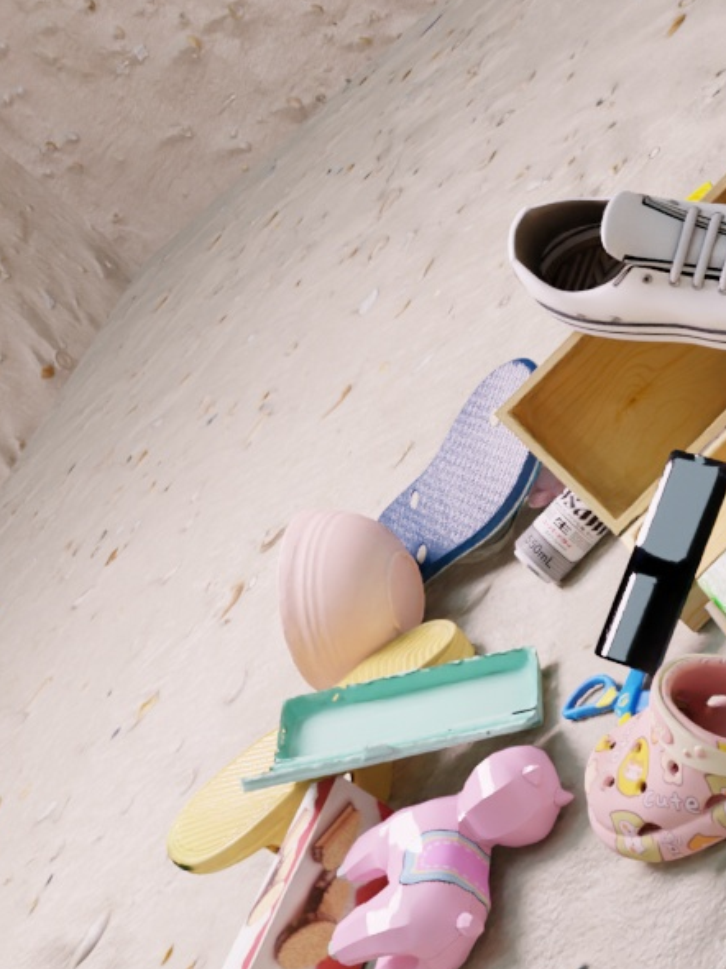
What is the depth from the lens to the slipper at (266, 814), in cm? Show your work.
Edge pixels: (177, 867), (476, 648)
Actual span across the line of sight ≈ 26.9 cm
Span in the image = sqrt((476 - 177)^2 + (867 - 648)^2) = 371 px
Focal length ≈ 1510 px
Depth = focal length * actual span / span in the image = 1510 * 26.9 / 371 = 109.5 cm
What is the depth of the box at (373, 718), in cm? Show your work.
Edge pixels: (241, 783), (543, 716)
Actual span across the line of sight ≈ 20.4 cm
Span in the image = sqrt((543 - 241)^2 + (783 - 716)^2) = 309 px
Depth = focal length * actual span / span in the image = 1510 * 20.4 / 309 = 99.7 cm
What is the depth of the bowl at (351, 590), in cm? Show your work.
Edge pixels: (332, 511), (332, 687)
Actual span across the line of sight ≈ 13.9 cm
Span in the image = 687 - 511 = 176 px
Depth = focal length * actual span / span in the image = 1510 * 13.9 / 176 = 119.3 cm
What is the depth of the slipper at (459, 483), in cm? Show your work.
Edge pixels: (536, 364), (401, 542)
Actual span across the line of sight ≈ 18.1 cm
Span in the image = sqrt((536 - 401)^2 + (542 - 364)^2) = 223 px
Depth = focal length * actual span / span in the image = 1510 * 18.1 / 223 = 122.6 cm
